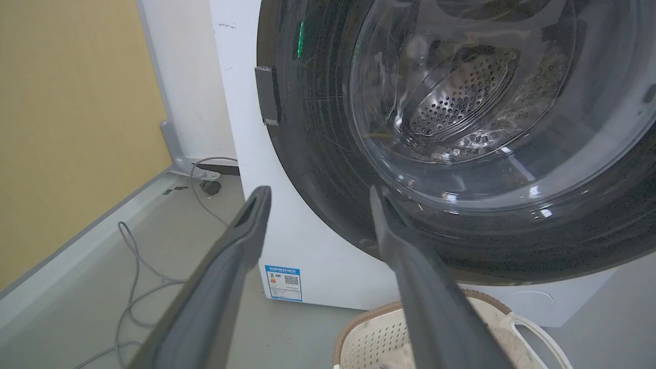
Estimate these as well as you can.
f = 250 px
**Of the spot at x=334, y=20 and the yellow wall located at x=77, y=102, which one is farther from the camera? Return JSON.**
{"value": "yellow wall located at x=77, y=102"}

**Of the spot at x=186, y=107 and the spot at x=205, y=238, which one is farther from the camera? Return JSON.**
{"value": "spot at x=186, y=107"}

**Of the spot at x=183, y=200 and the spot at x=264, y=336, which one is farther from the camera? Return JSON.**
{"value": "spot at x=183, y=200"}

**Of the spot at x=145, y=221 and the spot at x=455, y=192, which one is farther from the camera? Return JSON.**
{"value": "spot at x=145, y=221"}

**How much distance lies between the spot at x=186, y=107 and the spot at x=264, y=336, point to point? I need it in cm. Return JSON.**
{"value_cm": 80.4}

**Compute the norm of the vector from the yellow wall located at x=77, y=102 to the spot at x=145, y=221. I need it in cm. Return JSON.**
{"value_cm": 40.0}

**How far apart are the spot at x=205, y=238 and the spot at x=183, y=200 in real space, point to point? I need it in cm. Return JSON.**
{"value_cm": 25.4}

